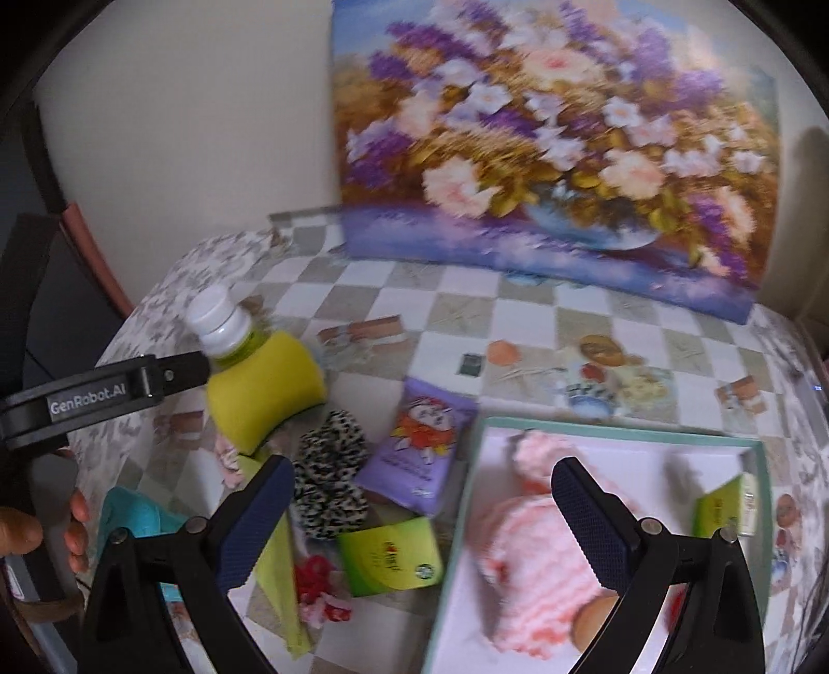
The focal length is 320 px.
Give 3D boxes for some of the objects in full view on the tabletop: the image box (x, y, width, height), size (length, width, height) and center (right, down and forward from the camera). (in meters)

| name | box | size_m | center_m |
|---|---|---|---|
| purple snack packet | [354, 377, 124, 140] | [0.098, 0.061, 0.020] | [0.004, 0.081, 0.233] |

